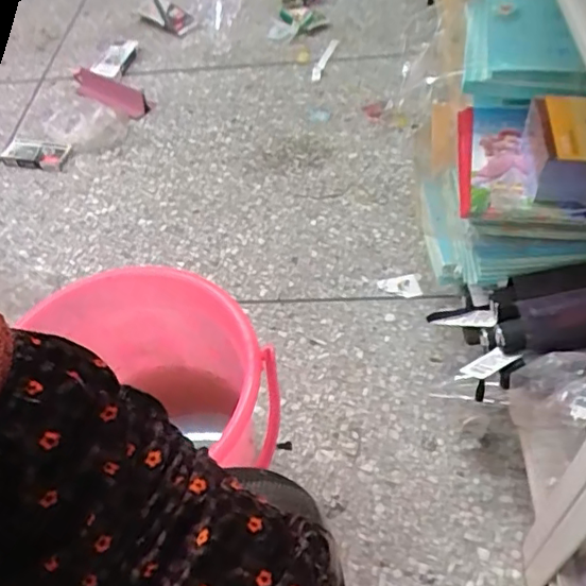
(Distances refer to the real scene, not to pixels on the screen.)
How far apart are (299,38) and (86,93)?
58.1 centimetres

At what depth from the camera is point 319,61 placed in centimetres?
153.0

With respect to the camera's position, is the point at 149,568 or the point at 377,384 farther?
the point at 377,384

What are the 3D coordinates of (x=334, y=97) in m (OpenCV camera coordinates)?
(0.101, -0.472, 1.481)

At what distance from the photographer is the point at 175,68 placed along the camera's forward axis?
166.0 centimetres

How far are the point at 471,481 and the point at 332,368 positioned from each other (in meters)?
0.277

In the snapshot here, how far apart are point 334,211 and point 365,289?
208 millimetres

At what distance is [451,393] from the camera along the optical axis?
875mm

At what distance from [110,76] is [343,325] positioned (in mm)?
963

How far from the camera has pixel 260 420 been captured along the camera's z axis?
98.6cm

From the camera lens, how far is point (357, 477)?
90.2cm

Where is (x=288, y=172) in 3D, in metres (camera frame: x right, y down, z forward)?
(-0.010, -0.264, 1.348)

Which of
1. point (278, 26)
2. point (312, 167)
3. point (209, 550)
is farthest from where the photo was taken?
point (278, 26)

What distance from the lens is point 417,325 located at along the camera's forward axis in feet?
3.477

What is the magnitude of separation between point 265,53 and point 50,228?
0.766m

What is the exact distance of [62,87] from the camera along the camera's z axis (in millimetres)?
1585

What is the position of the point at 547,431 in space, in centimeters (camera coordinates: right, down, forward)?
(29.0, 15.8, 70.0)

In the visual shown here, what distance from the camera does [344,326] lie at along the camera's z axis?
1.072 metres

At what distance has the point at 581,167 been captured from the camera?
701mm

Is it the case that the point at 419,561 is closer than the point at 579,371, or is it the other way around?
the point at 579,371

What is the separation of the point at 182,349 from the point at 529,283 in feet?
1.566

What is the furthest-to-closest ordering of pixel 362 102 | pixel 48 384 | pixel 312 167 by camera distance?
pixel 362 102 > pixel 312 167 > pixel 48 384

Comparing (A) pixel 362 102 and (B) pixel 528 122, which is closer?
(B) pixel 528 122
